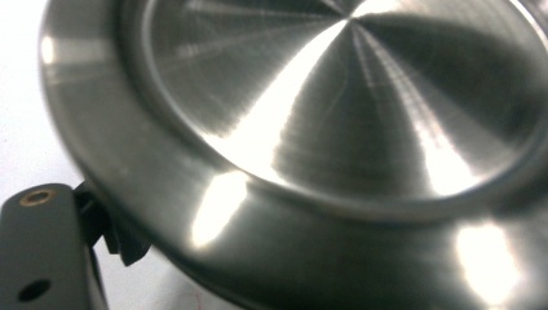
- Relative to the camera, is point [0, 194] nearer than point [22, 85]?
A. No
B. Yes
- B.
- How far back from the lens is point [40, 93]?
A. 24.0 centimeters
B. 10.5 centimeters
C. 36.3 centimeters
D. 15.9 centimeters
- D.
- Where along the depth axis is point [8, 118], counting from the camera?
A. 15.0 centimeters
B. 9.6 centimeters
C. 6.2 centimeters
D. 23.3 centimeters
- A.
